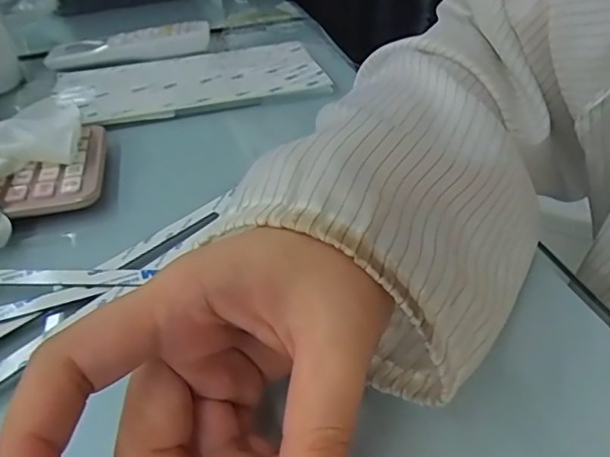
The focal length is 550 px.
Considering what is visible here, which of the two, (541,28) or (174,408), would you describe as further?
(541,28)

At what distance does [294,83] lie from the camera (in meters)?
0.46

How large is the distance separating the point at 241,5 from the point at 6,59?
276 mm

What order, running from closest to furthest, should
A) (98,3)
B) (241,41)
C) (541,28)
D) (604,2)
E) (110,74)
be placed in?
(604,2) → (541,28) → (110,74) → (241,41) → (98,3)

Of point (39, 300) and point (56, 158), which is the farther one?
point (56, 158)

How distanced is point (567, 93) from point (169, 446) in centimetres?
26.6

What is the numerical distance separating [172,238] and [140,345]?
154 millimetres

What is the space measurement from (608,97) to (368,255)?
18.3cm

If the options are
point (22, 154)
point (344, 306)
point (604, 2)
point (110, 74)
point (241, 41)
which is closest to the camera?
point (344, 306)

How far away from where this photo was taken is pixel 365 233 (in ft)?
0.56

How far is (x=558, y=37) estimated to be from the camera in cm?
27.7

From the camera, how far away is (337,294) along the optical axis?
16.1 cm

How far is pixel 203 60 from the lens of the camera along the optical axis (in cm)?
52.6

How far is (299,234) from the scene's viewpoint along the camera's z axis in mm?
170

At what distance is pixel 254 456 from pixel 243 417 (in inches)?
0.73

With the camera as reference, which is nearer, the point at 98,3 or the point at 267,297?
the point at 267,297

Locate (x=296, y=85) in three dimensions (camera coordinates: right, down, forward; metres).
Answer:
(-0.007, -0.121, 0.459)

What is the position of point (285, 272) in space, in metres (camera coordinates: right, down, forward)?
(-0.006, 0.013, 0.164)

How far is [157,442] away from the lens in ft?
0.51

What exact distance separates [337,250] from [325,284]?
0.47 inches

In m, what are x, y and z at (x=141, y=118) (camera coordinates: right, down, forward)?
(-0.131, -0.088, 0.437)

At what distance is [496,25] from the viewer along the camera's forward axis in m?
0.30

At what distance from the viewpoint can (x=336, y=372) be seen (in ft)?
0.50
